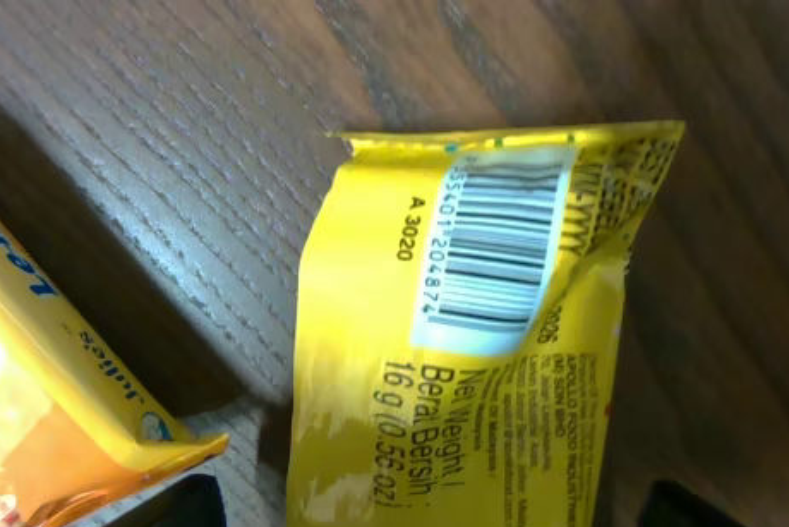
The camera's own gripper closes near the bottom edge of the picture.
The three-part move needed to put the fingertips on the yellow snack packet at pixel (467, 254) is 0.6 cm right, 4.6 cm up and 0.2 cm back.
